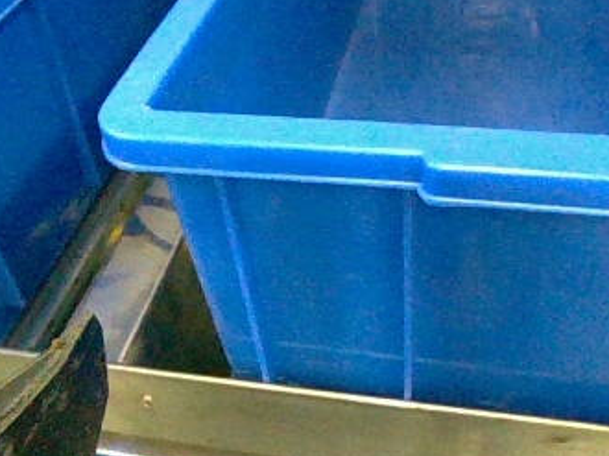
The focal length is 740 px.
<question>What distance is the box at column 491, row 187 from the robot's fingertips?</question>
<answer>Around 12.8 cm</answer>
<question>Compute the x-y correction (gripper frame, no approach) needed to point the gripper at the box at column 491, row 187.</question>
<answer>Right: 3.6 cm, down: 4.0 cm</answer>
